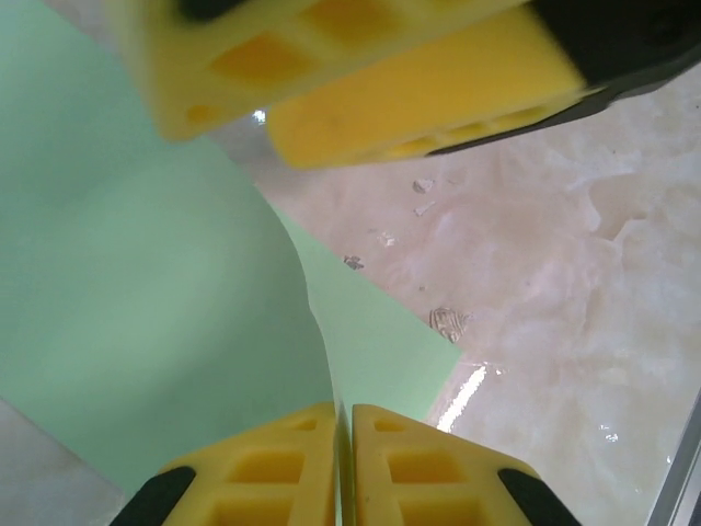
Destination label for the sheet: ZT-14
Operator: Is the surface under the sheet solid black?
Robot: No, the surface is a pale, pinkish-white marbled one.
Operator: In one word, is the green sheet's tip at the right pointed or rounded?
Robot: Pointed
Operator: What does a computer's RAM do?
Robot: It temporarily holds the data and programs the computer is using.
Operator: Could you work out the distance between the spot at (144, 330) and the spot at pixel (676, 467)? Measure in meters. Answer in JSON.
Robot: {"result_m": 0.206}
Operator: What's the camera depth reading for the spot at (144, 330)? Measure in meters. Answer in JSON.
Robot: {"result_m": 0.133}
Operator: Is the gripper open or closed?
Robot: The gripper at the bottom is closed, with its fingertips together.
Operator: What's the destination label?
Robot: It's ZT-14.
